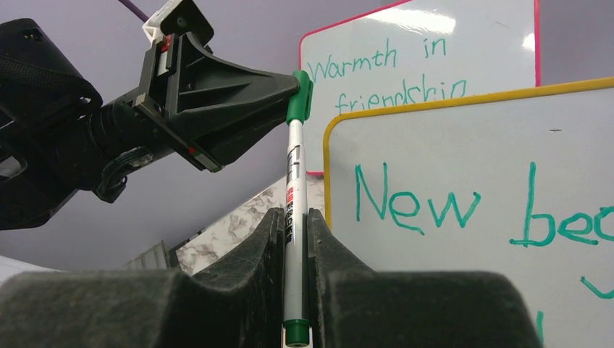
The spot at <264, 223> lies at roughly 12 cm from the camera.
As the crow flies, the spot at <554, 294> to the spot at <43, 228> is 75 cm.
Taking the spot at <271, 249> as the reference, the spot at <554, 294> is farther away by 10 cm.
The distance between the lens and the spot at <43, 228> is 58 cm.
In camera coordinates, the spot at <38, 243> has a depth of 58 cm.
